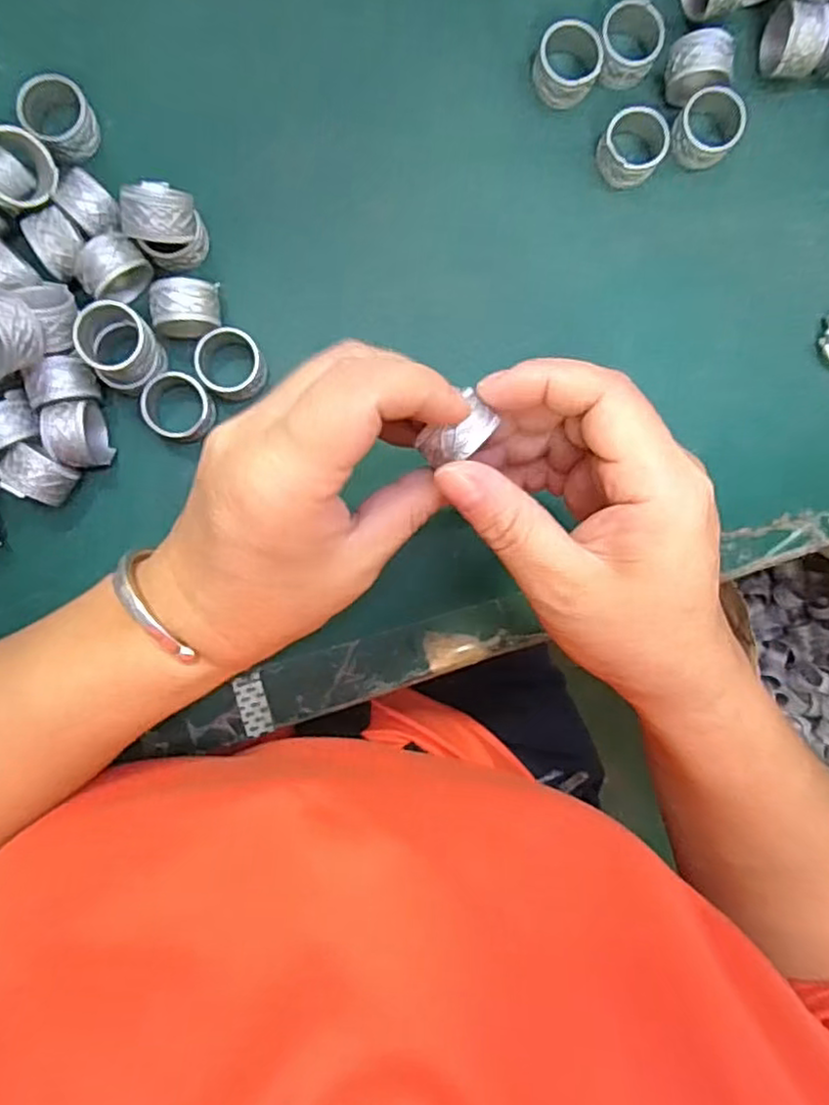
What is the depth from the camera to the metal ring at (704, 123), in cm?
30.3
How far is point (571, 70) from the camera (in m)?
0.288
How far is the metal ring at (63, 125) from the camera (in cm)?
28.4
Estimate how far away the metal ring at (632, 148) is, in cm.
30.2
